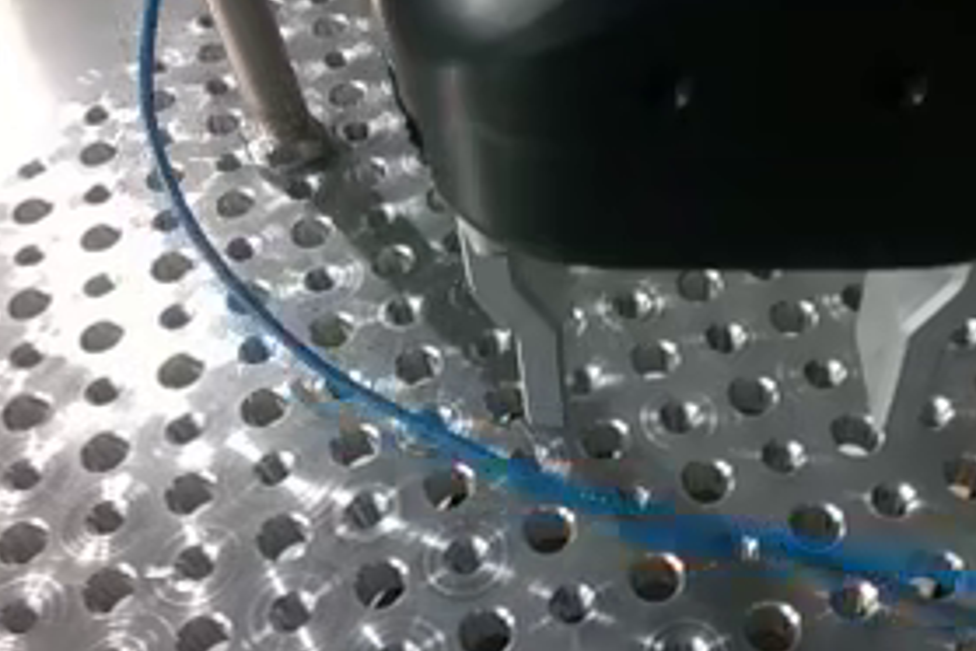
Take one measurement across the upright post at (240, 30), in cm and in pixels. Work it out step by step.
Physical span: about 1.2 cm
Edge pixels: (220, 39), (275, 17)
Span in the image = sqrt((275 - 220)^2 + (39 - 17)^2) = 59 px
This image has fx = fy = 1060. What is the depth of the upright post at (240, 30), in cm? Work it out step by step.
Depth = focal length * physical span / span in the image = 1060 * 1.2 / 59 = 21.6 cm
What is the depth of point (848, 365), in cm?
19.7
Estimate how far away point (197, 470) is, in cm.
19.0
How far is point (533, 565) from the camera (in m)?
0.18
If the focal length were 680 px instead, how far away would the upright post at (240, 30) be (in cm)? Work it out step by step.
Depth = focal length * physical span / span in the image = 680 * 1.2 / 59 = 13.8 cm
